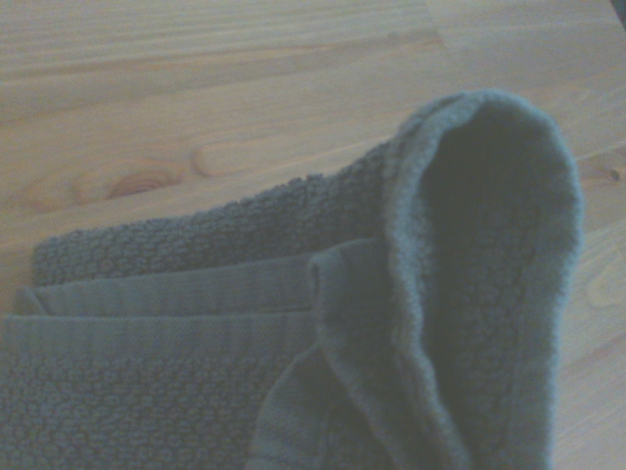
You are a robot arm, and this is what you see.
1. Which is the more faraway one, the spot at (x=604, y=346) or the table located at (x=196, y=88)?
spot at (x=604, y=346)
